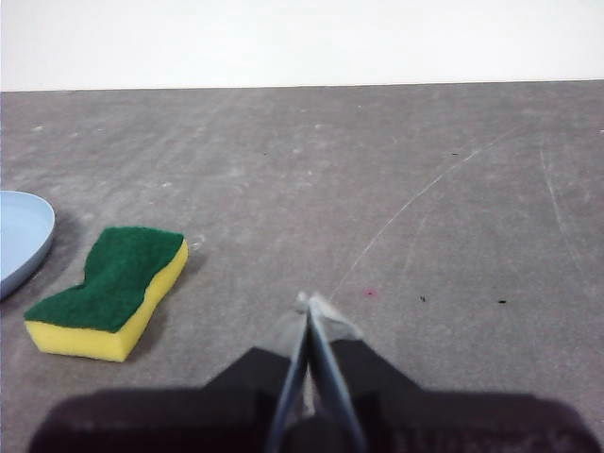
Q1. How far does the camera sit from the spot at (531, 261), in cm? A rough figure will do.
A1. 33 cm.

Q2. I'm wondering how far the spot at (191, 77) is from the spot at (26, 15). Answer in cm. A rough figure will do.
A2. 30 cm.

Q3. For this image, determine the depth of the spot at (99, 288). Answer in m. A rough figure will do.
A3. 0.28 m.

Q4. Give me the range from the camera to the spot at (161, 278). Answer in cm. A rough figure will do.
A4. 30 cm.

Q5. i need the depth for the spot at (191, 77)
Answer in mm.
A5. 772 mm.

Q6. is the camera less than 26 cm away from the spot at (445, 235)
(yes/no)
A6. No.

